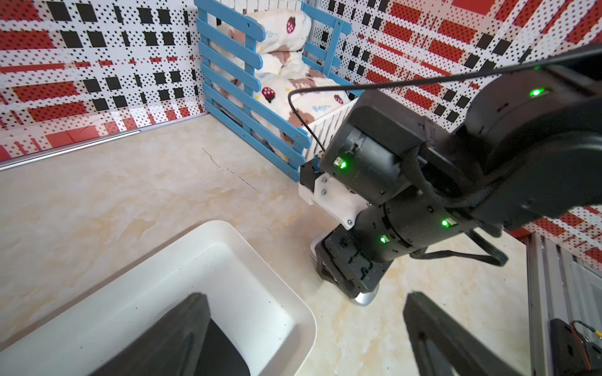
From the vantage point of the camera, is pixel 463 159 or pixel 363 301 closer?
pixel 463 159

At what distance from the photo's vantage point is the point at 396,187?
15.0 centimetres

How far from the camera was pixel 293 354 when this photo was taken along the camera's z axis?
234 millimetres

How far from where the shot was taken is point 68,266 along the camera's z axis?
0.246 metres

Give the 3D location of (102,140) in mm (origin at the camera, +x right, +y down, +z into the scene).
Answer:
(-366, -77, 385)

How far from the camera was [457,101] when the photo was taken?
0.481 m

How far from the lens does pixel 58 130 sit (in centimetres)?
37.7

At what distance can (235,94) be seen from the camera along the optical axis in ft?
1.382

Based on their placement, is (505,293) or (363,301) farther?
(505,293)

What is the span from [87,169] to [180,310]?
0.402 meters

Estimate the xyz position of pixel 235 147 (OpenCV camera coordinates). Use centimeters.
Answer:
(-14.4, -7.7, 45.1)

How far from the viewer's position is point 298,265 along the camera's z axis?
30.7 centimetres

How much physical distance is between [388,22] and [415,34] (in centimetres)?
7.0

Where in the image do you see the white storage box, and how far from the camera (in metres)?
(228, 227), 0.284 metres

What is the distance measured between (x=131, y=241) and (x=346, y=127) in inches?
12.23

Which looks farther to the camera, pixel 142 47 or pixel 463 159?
pixel 142 47

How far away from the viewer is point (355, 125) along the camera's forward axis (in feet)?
0.466

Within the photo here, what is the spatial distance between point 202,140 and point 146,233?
0.709 feet
